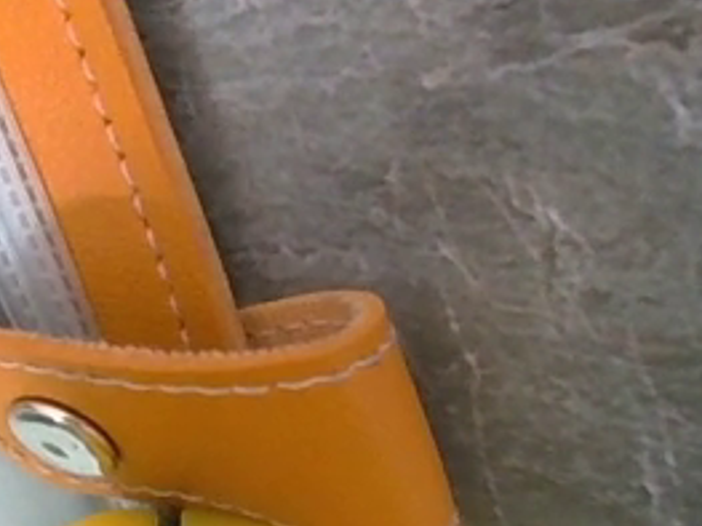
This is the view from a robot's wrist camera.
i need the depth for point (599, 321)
8.2 centimetres
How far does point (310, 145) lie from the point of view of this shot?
8.3 centimetres
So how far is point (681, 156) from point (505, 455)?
2.8 centimetres
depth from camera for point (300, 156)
8.3 centimetres
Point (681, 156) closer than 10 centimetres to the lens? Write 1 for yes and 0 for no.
1
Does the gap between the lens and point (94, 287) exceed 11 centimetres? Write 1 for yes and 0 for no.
0
